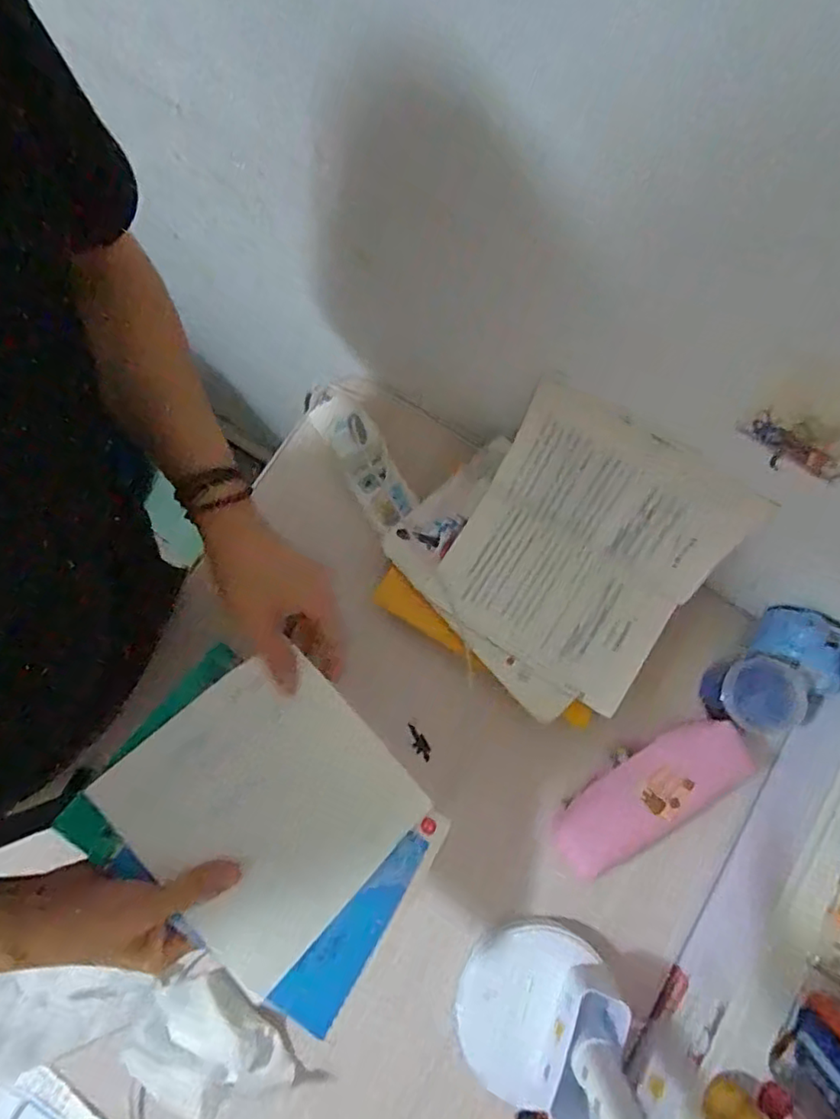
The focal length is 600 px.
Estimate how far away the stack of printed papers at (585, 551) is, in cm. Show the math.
Opposite edges: (681, 448), (533, 673)
Actual size ≈ 23.1 cm
Size in pixels = √((681 - 533)² + (673 - 448)²) = 269 px
Depth = focal length × actual size / size in pixels = 600 × 23.1 / 269 = 51.5 cm
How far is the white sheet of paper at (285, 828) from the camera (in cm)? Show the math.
Opposite edges: (180, 712), (344, 908)
Actual size ≈ 18.5 cm
Size in pixels = √((344 - 180)² + (908 - 712)²) = 256 px
Depth = focal length × actual size / size in pixels = 600 × 18.5 / 256 = 43.4 cm
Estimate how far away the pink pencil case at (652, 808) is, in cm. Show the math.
Opposite edges: (560, 853), (741, 732)
Actual size ≈ 20.3 cm
Size in pixels = √((741 - 560)² + (853 - 732)²) = 218 px
Depth = focal length × actual size / size in pixels = 600 × 20.3 / 218 = 55.9 cm
